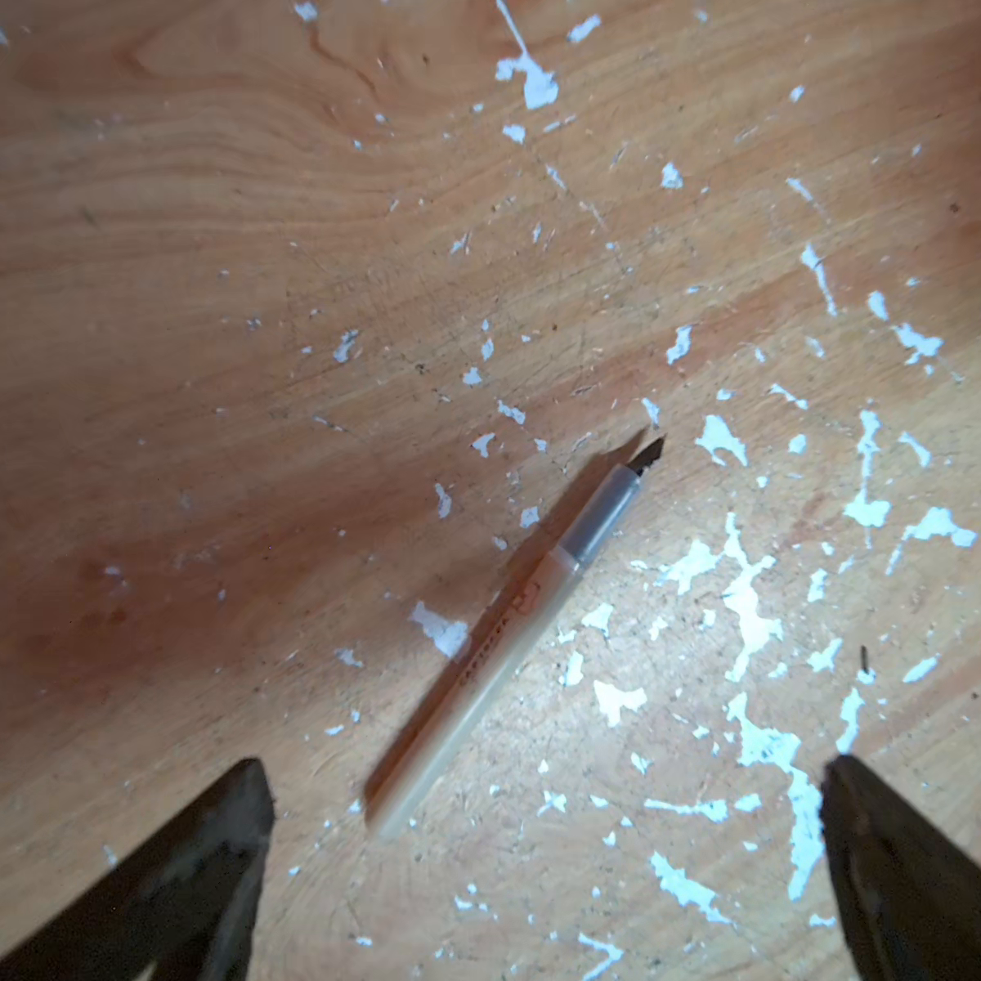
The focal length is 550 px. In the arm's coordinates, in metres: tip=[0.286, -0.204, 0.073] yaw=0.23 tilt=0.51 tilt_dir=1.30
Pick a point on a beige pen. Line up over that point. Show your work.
Beige pen: pixel (510, 647)
Going straight down, the gripper lands at: (486, 674)
Offset right in the picture: about 0.005 m
Offset up in the picture: about 0.006 m
Picture right, in the arm's axes = (cos(yaw), sin(yaw)) = (cos(0.23), sin(0.23)) = (0.974, 0.228)
Picture up, in the arm's axes = (-sin(yaw), cos(yaw)) = (-0.228, 0.974)
Move = offset right * picture right + offset up * picture up = 0.005 * (0.974, 0.228) + 0.006 * (-0.228, 0.974) = (0.004, 0.007) m
Goal = tip + move = (0.286, -0.204) + (0.004, 0.007) = (0.290, -0.197) m
Distance to move = sqrt(0.004^2 + 0.007^2) = 0.008 m
Lined up already (within 0.02 m)? 0.008 < 0.02, so yes
